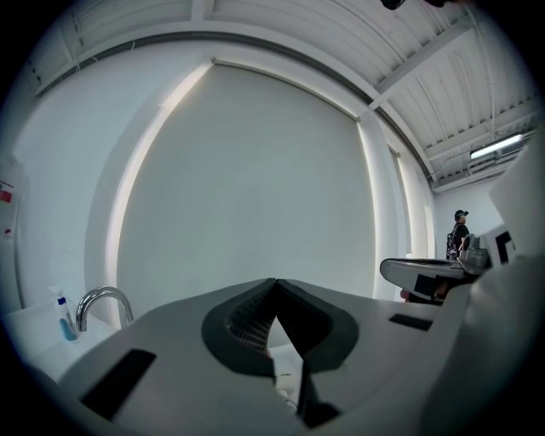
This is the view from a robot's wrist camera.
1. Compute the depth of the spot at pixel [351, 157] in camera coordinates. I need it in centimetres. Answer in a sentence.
Seen from the camera, the spot at pixel [351, 157] lies at a depth of 85.7 centimetres.
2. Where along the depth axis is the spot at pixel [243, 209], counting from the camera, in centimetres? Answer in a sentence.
The spot at pixel [243, 209] appears at a camera distance of 51.0 centimetres.
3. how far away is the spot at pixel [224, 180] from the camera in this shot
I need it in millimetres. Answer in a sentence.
Looking through the camera, the spot at pixel [224, 180] is about 500 millimetres away.
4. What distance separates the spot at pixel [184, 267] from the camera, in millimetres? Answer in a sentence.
From the viewpoint of this photo, the spot at pixel [184, 267] is 397 millimetres away.
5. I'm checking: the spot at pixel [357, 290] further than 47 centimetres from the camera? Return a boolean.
True
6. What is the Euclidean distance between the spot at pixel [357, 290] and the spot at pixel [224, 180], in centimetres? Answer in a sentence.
The segment joining the spot at pixel [357, 290] and the spot at pixel [224, 180] has a length of 100.1 centimetres.
